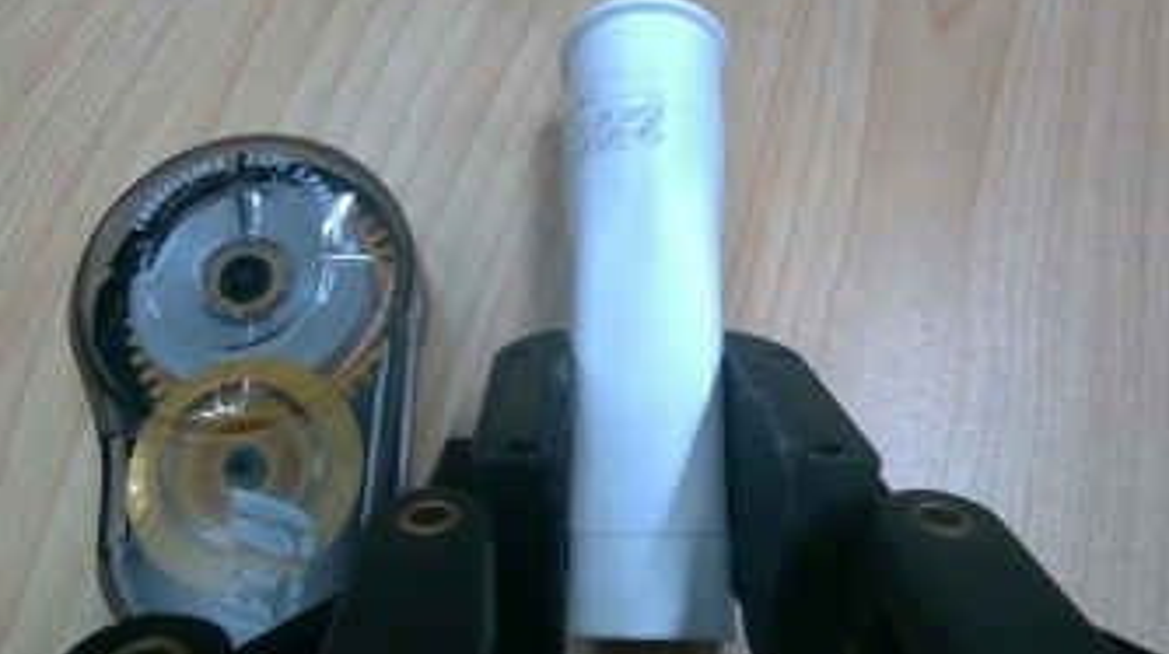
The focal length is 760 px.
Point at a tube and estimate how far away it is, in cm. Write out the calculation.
Position in the image: (642, 306)
Edges: (573, 317), (723, 316)
Size in pixels = √((723 - 573)² + (317 - 316)²) = 150 px
Actual size ≈ 1.8 cm
Distance = focal length · actual size / size in pixels = 760 · 1.8 / 150 = 9.1 cm
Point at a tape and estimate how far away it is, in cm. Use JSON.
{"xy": [250, 410], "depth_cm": 10.0}
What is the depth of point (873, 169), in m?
0.13
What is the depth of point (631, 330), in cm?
8.9
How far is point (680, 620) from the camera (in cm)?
8.5
